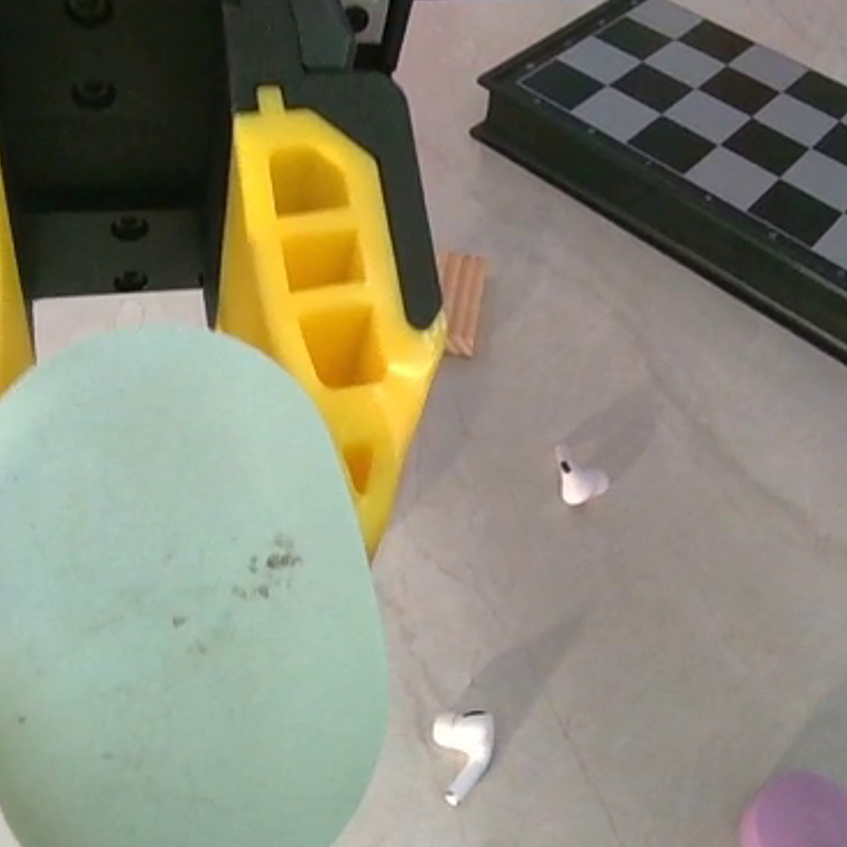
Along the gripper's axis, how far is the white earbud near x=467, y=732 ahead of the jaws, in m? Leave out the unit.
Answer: 0.162
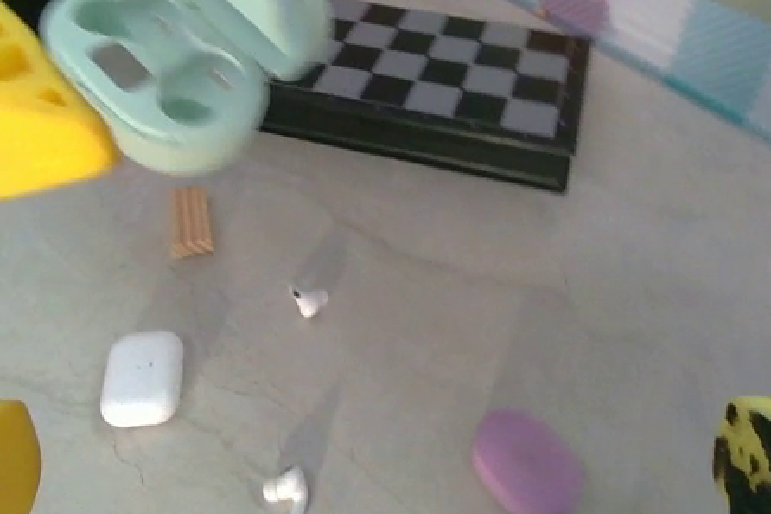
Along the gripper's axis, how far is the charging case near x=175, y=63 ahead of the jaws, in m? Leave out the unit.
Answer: 0.091
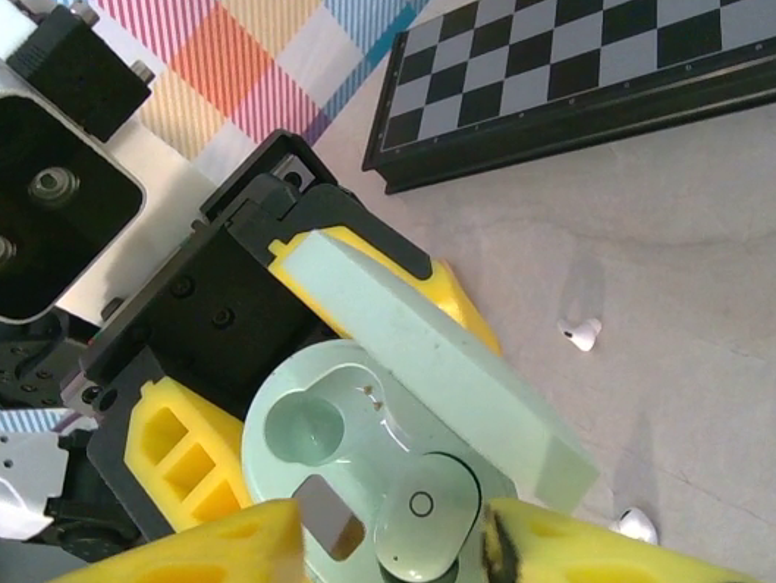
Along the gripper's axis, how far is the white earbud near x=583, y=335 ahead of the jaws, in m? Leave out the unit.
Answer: 0.263
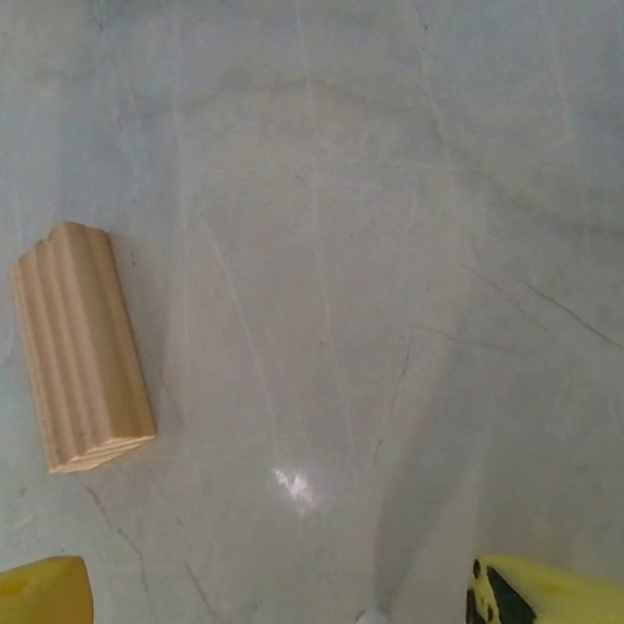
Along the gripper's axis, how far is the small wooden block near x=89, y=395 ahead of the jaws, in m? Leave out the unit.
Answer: 0.058
